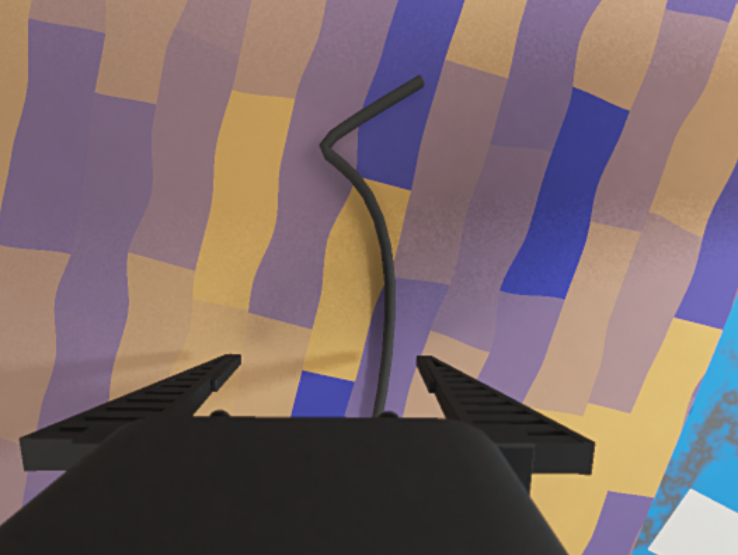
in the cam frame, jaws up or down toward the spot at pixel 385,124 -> up
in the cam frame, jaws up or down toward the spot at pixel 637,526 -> down
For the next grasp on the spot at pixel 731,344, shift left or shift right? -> right
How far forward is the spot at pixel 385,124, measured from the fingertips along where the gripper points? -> 0.018 m
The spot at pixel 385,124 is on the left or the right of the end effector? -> right
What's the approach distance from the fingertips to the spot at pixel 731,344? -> 0.023 m
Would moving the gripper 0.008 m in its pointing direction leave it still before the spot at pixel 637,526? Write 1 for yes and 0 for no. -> 1
